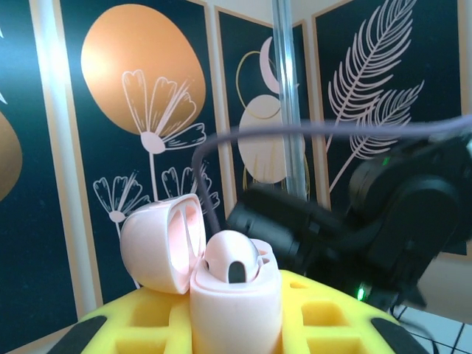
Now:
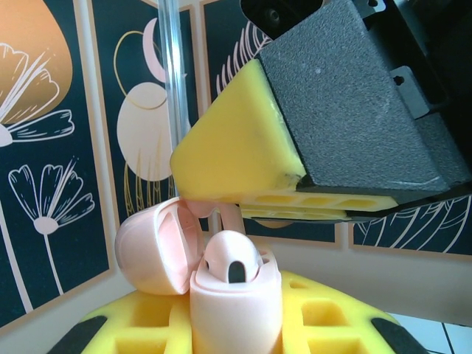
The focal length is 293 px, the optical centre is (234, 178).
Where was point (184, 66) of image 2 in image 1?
[296, 77]
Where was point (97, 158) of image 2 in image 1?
[222, 163]
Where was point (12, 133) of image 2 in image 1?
[165, 143]
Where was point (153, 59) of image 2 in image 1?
[269, 73]
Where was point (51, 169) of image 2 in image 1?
[189, 171]
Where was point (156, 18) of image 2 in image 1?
[271, 37]
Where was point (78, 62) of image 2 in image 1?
[209, 83]
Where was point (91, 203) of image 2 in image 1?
[217, 200]
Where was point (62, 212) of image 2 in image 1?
hidden
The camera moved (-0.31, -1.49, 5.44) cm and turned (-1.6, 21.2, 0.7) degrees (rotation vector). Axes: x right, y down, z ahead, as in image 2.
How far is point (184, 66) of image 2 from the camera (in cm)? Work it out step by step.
Match in image 1: (296, 77)
Lens distortion: small
Without the rotation = (296, 77) rotated by (1.6, -21.2, -0.7) degrees = (185, 68)
Parallax in y = 68 - 66 = 2 px, too small to triangulate
Depth ≈ 79.5 cm
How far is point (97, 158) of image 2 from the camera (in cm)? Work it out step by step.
Match in image 1: (222, 163)
Lens distortion: small
Without the rotation = (222, 163) rotated by (1.6, -21.2, -0.7) degrees = (106, 154)
Parallax in x = 106 - 97 = 9 px, too small to triangulate
Depth ≈ 60.1 cm
